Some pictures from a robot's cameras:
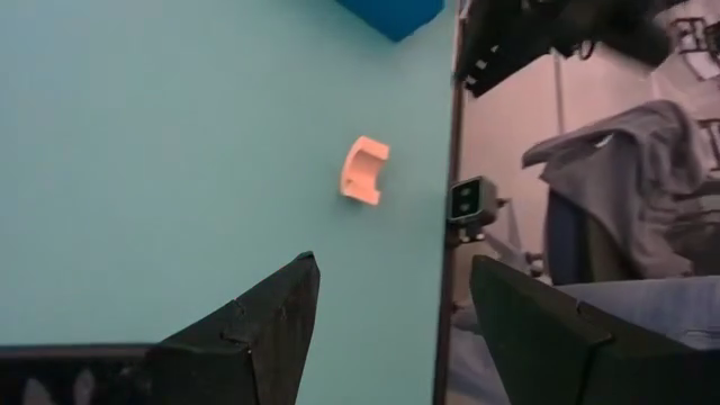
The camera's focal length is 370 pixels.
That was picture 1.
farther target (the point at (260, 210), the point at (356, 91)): The point at (356, 91)
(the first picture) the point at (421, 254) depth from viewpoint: 0.372 m
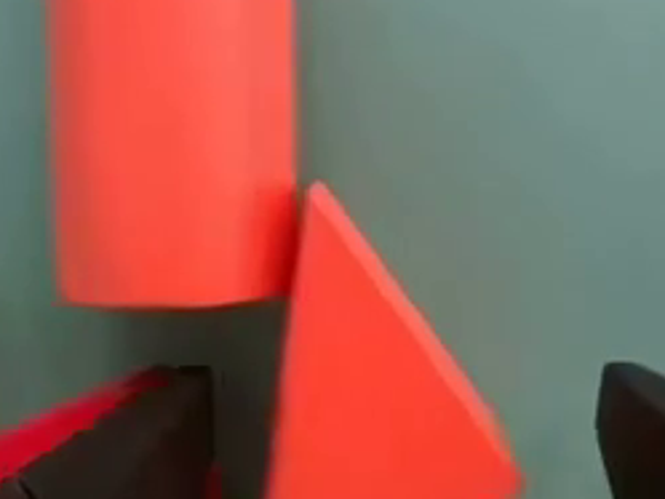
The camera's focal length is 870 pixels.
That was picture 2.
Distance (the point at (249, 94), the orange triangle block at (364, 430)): 0.042 m
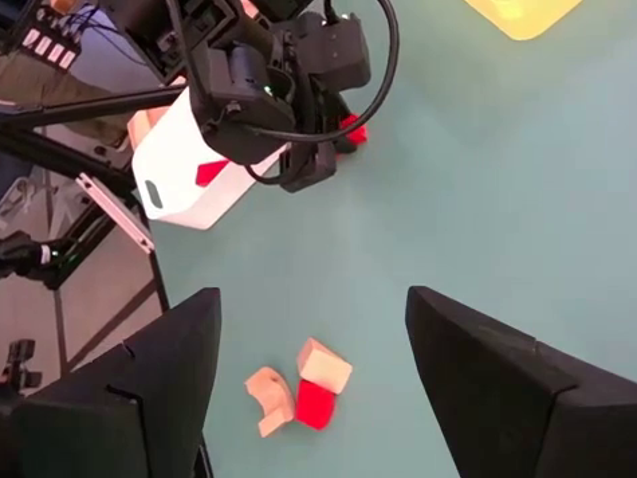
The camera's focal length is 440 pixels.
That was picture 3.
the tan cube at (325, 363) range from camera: 0.409 m
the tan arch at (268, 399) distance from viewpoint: 0.434 m
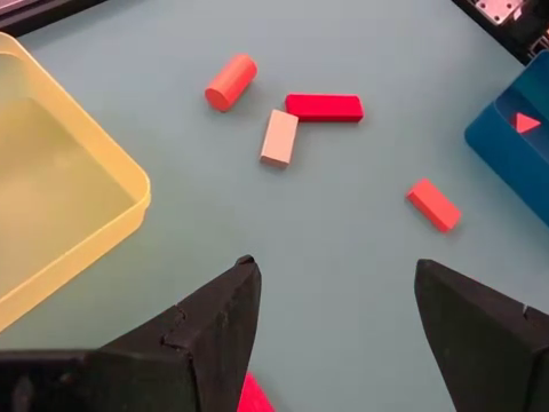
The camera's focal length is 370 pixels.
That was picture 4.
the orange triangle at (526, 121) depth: 0.471 m
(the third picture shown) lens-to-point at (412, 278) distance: 0.407 m
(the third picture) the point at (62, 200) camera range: 2.460 m
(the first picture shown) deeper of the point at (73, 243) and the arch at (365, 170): The arch at (365, 170)
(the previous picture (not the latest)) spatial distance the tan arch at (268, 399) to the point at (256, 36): 0.331 m
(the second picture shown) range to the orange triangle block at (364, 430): 0.100 m
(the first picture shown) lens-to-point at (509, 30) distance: 0.237 m
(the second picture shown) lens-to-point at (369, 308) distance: 0.100 m
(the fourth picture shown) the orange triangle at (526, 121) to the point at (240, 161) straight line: 0.390 m
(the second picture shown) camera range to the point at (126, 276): 0.100 m
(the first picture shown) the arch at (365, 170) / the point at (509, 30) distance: 0.160 m
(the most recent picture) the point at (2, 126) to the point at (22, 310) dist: 0.169 m
